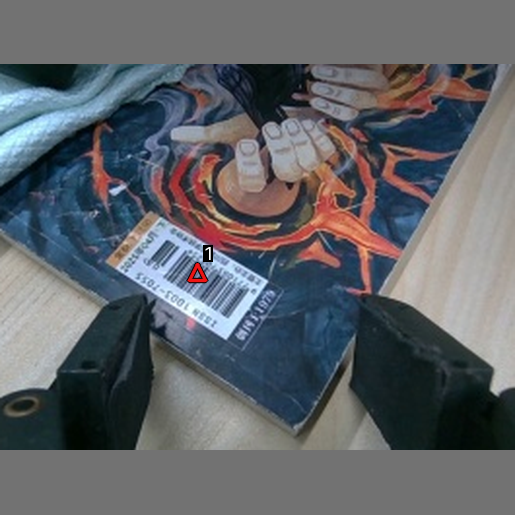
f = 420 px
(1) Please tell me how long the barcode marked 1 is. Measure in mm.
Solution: 39 millimetres
